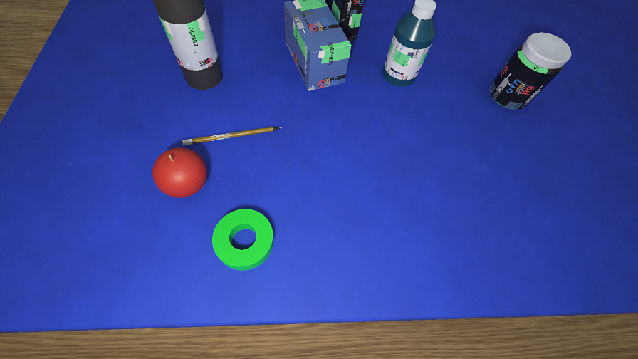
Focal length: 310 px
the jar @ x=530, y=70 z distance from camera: 453mm
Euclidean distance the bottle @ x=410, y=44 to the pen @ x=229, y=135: 296mm
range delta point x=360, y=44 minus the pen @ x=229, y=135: 122mm
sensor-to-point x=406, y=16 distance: 456mm
